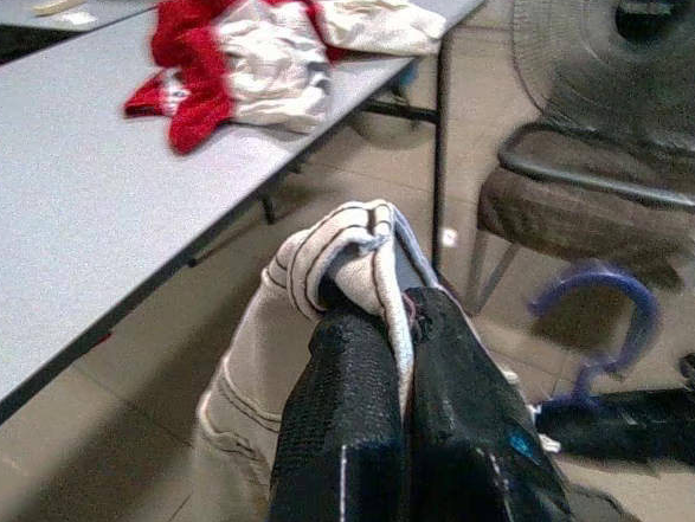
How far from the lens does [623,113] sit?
98.3cm

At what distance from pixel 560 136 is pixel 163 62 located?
800 millimetres

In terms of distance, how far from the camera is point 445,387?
0.062 metres

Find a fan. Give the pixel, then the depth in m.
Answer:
[628, 44], 0.906 m

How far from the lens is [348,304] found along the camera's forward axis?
0.264 feet

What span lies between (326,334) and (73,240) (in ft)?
1.415

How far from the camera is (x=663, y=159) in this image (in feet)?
3.054

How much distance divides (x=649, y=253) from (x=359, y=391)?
0.952 m

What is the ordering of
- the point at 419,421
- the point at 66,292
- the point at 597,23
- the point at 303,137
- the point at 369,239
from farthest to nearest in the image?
the point at 597,23 → the point at 303,137 → the point at 66,292 → the point at 369,239 → the point at 419,421

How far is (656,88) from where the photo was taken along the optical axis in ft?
3.032

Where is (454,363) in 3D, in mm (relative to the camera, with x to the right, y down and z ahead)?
(15, 14, 65)

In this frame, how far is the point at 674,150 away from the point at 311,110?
31.59 inches

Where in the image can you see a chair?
(592, 197)

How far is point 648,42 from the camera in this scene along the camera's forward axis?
2.909ft

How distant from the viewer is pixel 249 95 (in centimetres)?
55.7

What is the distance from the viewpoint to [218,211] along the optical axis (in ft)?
1.436

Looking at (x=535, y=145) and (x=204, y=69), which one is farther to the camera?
(x=535, y=145)

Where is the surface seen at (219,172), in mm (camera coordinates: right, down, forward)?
(-130, -90, 489)

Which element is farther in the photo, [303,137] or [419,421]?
[303,137]
